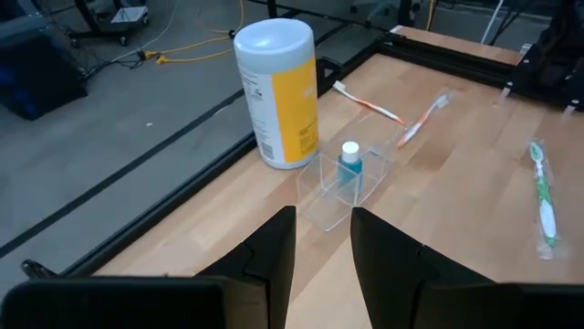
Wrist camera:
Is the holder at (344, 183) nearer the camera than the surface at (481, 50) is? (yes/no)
yes
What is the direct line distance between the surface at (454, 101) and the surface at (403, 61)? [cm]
Best guess: 18 cm.
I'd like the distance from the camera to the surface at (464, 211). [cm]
Estimated at 43 cm.
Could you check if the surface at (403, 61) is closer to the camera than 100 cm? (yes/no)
yes
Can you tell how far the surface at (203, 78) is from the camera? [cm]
Close to 248 cm.
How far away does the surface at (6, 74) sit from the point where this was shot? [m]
I'd estimate 2.04 m.
